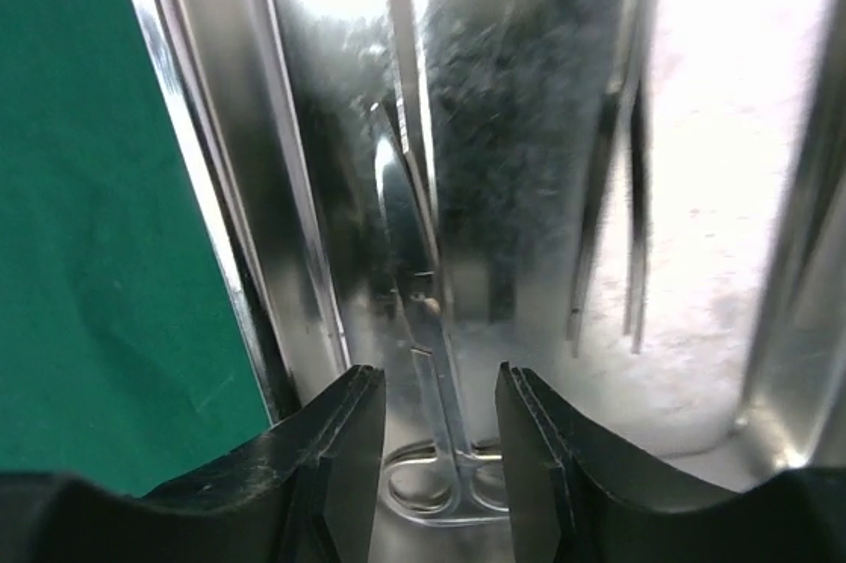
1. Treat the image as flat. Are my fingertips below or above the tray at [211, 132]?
Below.
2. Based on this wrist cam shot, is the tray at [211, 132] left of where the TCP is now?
Yes.
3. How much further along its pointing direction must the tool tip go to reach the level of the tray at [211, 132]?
3.0 cm.
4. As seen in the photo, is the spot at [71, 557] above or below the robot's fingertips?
Below.
